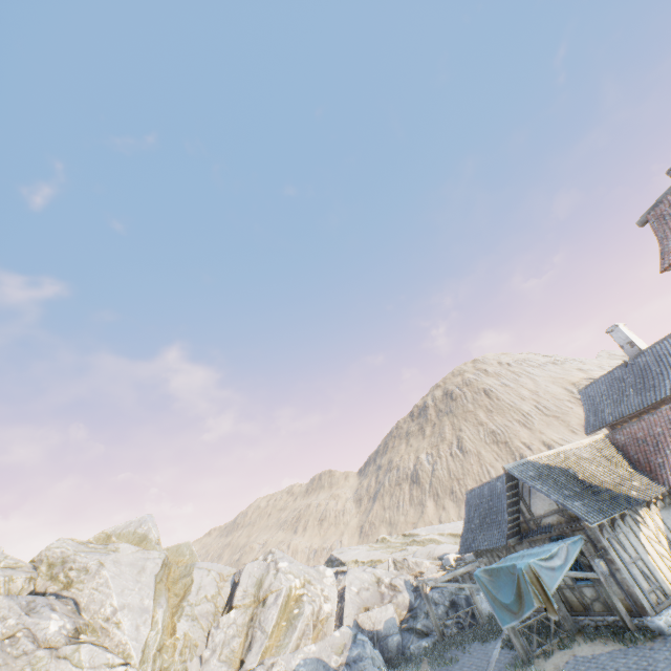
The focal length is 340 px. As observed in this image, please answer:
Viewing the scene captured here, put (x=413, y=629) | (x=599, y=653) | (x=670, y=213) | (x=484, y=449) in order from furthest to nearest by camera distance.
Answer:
(x=484, y=449)
(x=413, y=629)
(x=670, y=213)
(x=599, y=653)

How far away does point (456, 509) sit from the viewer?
6712 centimetres

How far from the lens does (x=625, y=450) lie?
57.3 feet

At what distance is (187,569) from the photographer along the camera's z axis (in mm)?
23875

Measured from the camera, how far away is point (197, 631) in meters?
20.0

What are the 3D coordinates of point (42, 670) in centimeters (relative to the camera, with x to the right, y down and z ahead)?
(-1295, 1480, 1483)

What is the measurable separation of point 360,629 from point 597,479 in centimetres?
1620

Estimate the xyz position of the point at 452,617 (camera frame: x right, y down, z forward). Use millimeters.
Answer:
(6566, 15811, 18844)

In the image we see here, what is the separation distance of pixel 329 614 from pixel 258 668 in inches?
209

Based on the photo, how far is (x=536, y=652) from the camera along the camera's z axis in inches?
511

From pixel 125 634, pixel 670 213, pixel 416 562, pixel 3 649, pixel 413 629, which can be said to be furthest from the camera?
pixel 416 562

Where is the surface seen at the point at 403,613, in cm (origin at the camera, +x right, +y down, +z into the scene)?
(437, 1801, 2170)

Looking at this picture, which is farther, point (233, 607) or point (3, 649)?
point (233, 607)

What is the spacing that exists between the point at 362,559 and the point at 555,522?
2403 cm

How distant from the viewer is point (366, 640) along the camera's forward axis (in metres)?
17.8

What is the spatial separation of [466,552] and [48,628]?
22.0 metres

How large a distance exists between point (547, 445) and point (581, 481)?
205 feet

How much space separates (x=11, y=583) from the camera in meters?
18.4

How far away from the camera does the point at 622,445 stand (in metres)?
17.7

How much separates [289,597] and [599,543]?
17736 millimetres

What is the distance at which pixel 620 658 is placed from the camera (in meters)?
10.8

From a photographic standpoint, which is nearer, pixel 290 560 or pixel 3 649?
pixel 3 649

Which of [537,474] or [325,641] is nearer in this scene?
[537,474]
